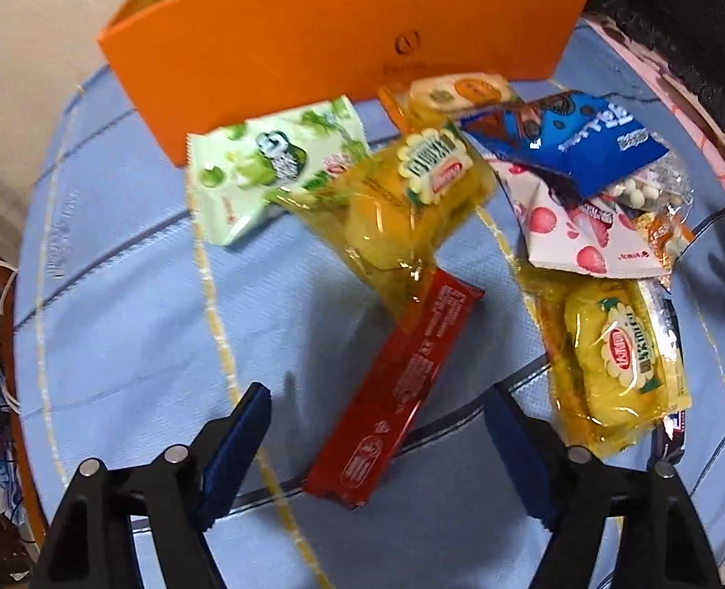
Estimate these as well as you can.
Prompt: I need the actual distance from the surface at [242, 564] to the surface at [509, 370], not the on-screen one.
Response: 6.5 inches.

Prompt: Who's closer to the camera, the surface at [469, 283] or the surface at [478, 446]?
Response: The surface at [478, 446].

Prompt: The surface at [242, 564] or the surface at [140, 346]: which one is nearer the camera?
Response: The surface at [242, 564].

Prompt: Say how far the surface at [140, 346] is from the surface at [259, 58].
Response: 6.7 inches.

